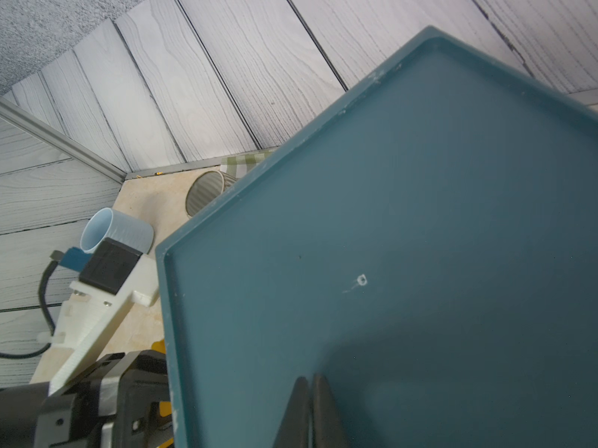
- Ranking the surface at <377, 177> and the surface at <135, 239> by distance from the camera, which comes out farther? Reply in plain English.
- When the surface at <377, 177> and the surface at <135, 239> are compared by camera distance, the farther is the surface at <135, 239>.
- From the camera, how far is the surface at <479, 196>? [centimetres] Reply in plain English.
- The estimated depth of the surface at <479, 196> from the camera is 9.7 cm.
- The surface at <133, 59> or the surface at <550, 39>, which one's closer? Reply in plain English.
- Of the surface at <550, 39> and the surface at <133, 59>, nearest the camera position is the surface at <550, 39>.
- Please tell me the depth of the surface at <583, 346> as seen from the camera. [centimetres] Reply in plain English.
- The surface at <583, 346> lies at roughly 6.9 cm from the camera.
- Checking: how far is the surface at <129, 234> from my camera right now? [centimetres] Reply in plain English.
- The surface at <129, 234> has a depth from the camera of 50.7 cm.
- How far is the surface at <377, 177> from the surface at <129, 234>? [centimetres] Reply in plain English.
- The Euclidean distance from the surface at <377, 177> to the surface at <129, 234> measures 53.2 cm.
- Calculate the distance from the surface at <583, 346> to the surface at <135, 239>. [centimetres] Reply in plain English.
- Measured point to point, the surface at <583, 346> and the surface at <135, 239> are 60.4 cm apart.
